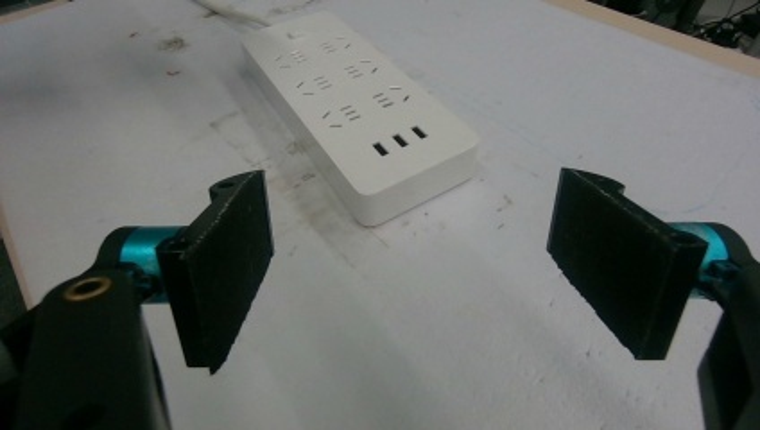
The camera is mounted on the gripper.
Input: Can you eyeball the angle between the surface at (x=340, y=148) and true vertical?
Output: 89 deg
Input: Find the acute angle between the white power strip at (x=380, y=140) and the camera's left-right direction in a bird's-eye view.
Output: 58 deg
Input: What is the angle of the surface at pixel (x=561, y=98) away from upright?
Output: 90 deg
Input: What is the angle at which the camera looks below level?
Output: 51 deg
